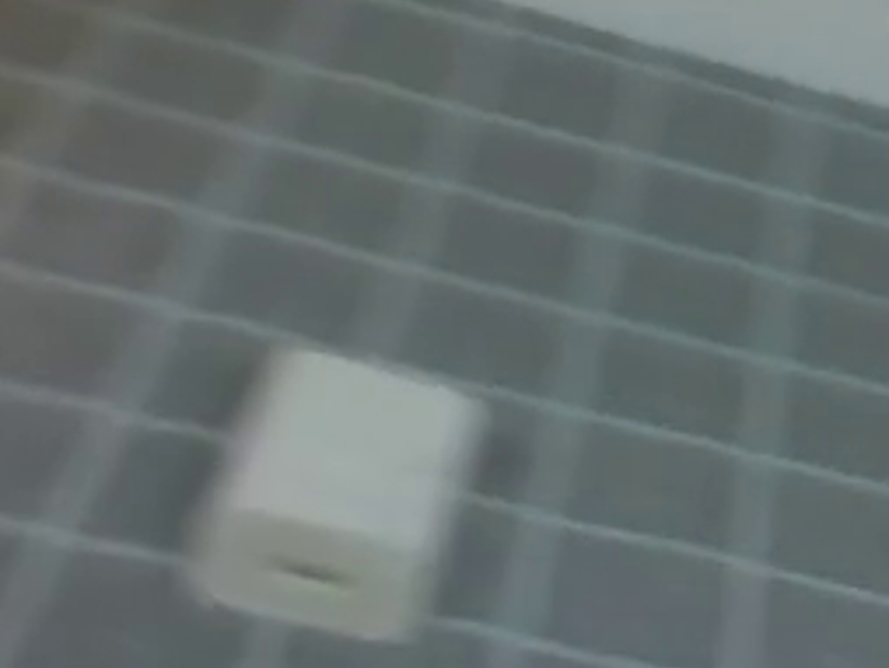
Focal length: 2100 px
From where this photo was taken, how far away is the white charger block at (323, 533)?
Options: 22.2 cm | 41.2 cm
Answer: 41.2 cm
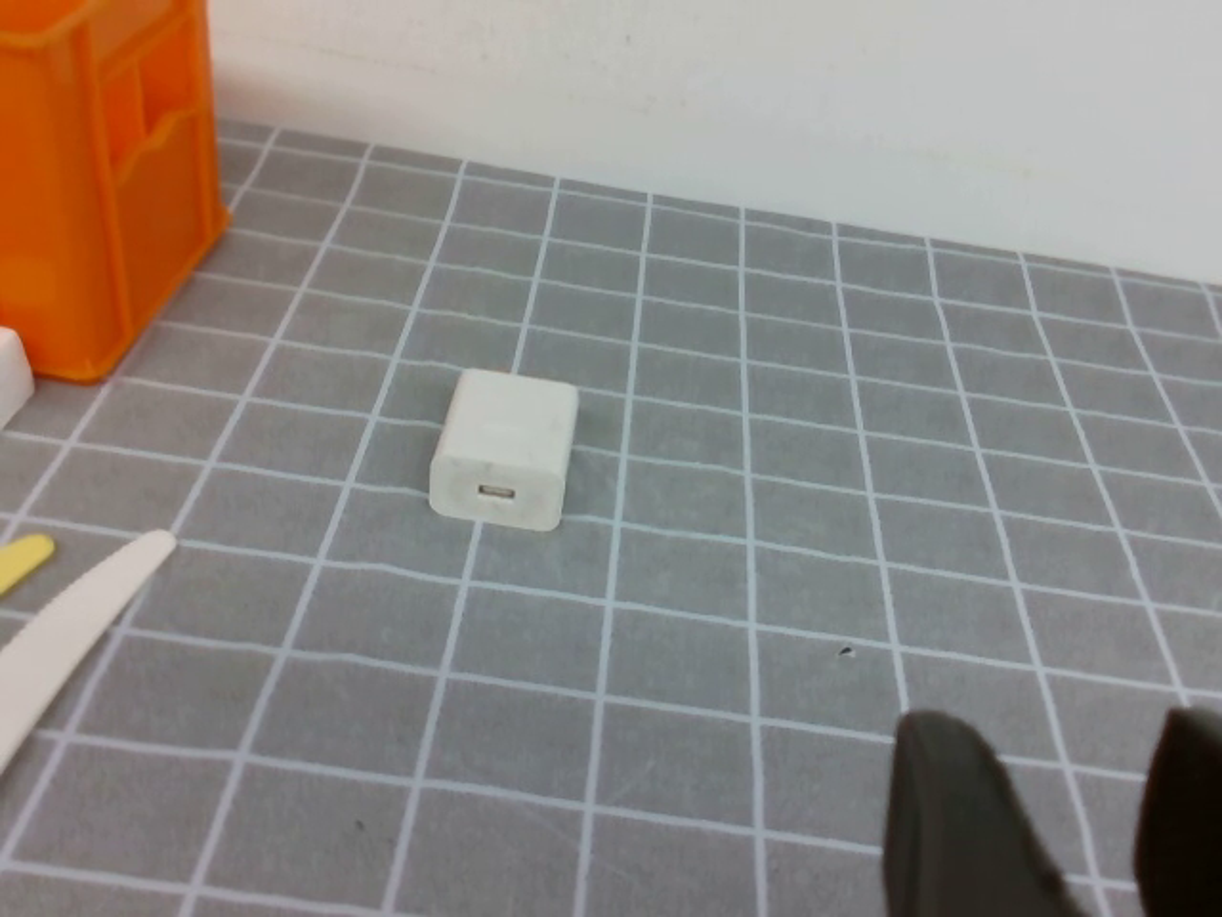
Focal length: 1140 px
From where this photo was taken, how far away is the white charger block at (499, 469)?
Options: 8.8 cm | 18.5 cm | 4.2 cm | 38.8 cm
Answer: 38.8 cm
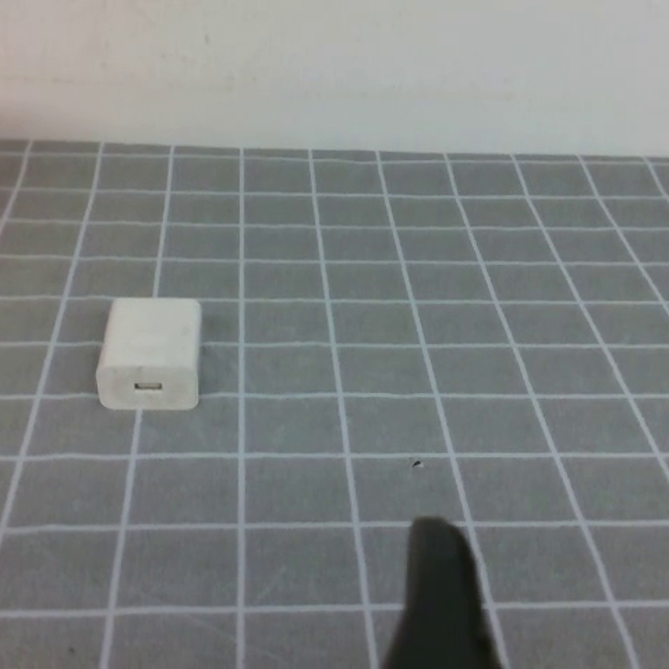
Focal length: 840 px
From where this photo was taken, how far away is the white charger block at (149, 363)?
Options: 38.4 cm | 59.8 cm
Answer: 38.4 cm
